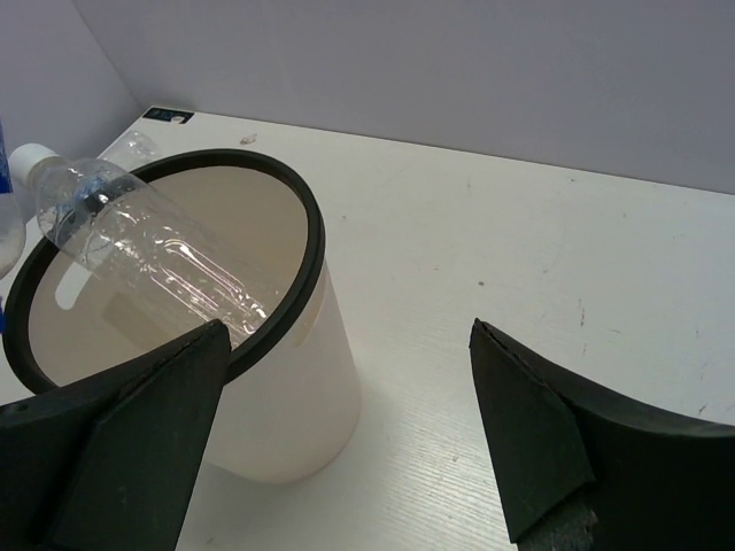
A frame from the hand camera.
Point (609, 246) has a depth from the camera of 51.6 centimetres.
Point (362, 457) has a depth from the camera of 42.1 centimetres.
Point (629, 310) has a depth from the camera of 46.6 centimetres.
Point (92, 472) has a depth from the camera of 7.5 centimetres.
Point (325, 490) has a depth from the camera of 40.9 centimetres.
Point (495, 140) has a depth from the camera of 61.2 centimetres.
